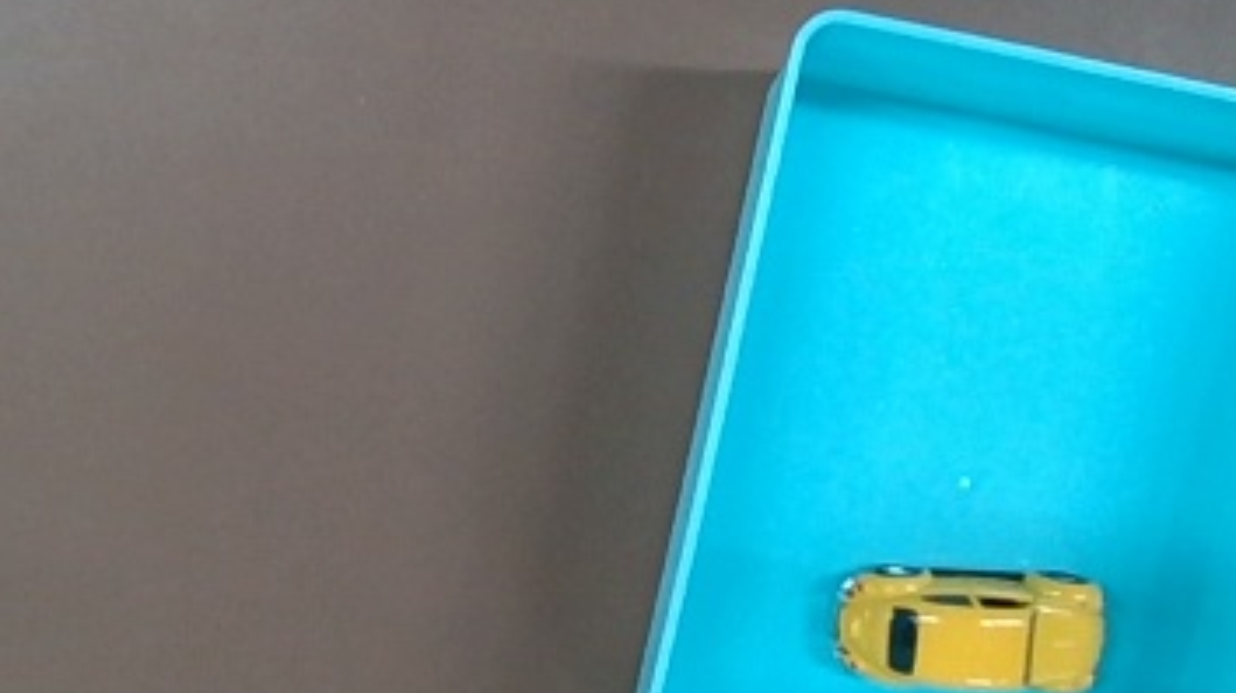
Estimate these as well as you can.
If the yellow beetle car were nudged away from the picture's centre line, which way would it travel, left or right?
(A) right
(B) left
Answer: A
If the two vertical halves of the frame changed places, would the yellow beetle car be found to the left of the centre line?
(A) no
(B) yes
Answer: B
